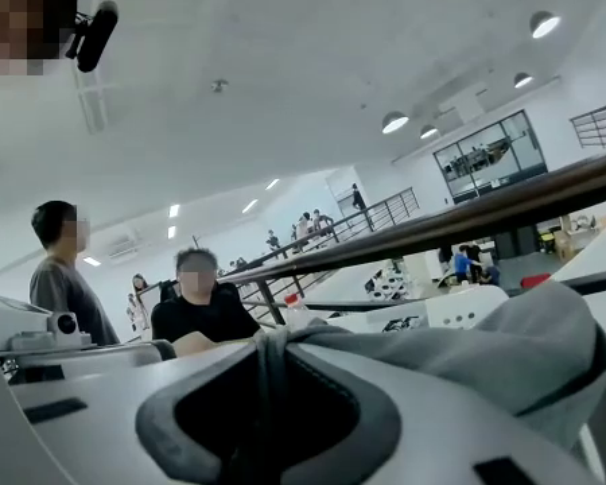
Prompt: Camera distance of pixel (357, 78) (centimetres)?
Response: 294.4

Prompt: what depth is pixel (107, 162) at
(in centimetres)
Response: 168.7

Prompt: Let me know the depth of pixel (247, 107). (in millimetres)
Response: 2848

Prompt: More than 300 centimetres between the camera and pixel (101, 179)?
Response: nope

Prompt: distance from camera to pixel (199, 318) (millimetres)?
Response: 774

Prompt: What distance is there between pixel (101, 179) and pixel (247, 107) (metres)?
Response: 2.395

